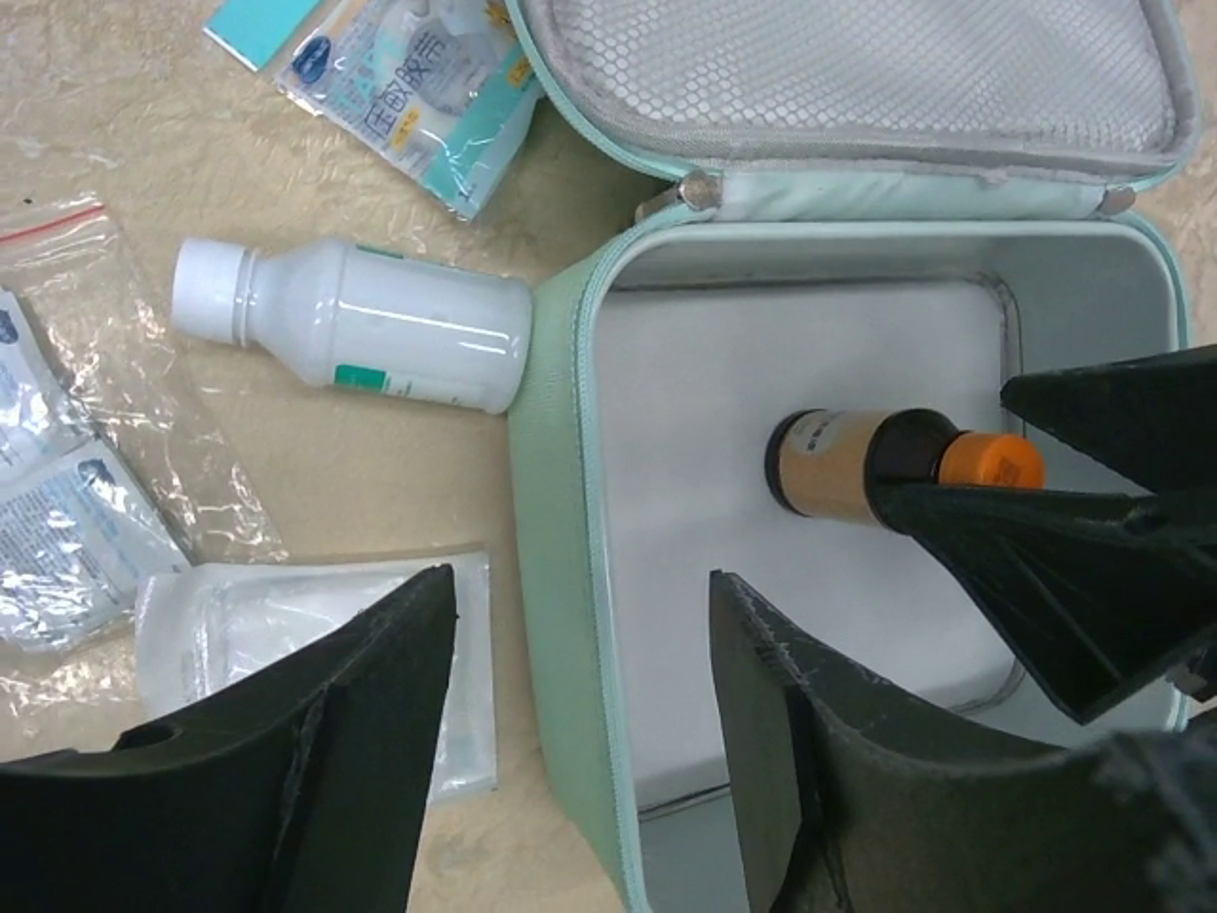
- the white bottle - width (centimetres): 4.0
- the white bottle major axis length (centimetres): 9.8
- 3D dist the blue-printed packet at column 411, row 96 to the white bottle at column 362, row 324 (centimetres): 8.6
